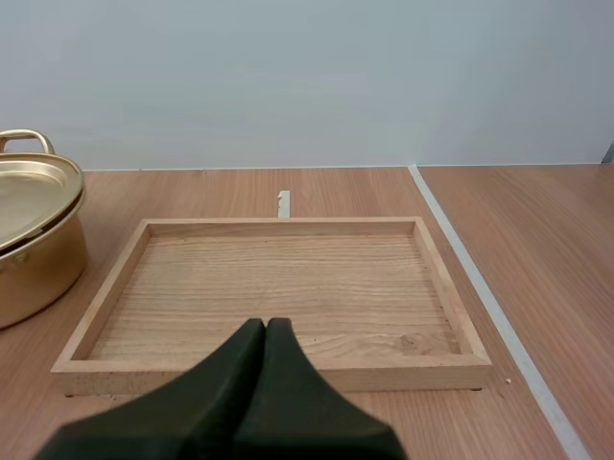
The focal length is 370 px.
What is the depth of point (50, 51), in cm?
38.4
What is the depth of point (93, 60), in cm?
39.1
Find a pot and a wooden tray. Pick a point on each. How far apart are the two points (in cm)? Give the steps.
Pot: at (43, 251), depth ≈ 26.1 cm
Wooden tray: at (363, 287), depth ≈ 29.4 cm
Offset across the image ≈ 23.2 cm
Depth offset = 29.4 − 26.1 = 3.3 cm
Total distance = √(offset across the image² + depth offset²) = √(23.2² + 3.3²) = 23.4 cm
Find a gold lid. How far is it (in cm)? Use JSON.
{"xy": [41, 184], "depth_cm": 29.8}
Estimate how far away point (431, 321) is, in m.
0.27
